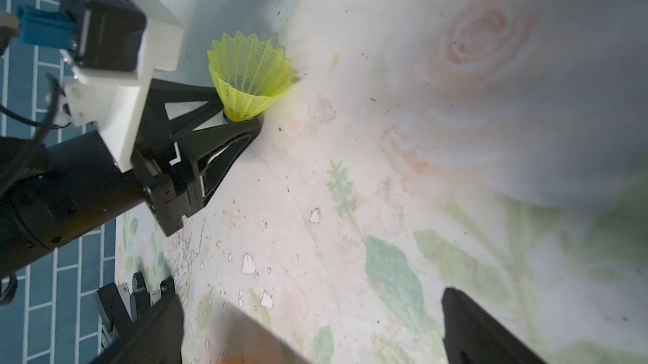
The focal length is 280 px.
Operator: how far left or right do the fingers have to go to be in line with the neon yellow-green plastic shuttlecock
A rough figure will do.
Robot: Something like 0.04 m to the left.
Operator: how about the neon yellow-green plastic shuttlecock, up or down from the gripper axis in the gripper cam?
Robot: Up, as the camera sees it.
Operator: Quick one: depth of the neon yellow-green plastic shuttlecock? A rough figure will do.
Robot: The camera is 0.21 m from the neon yellow-green plastic shuttlecock.
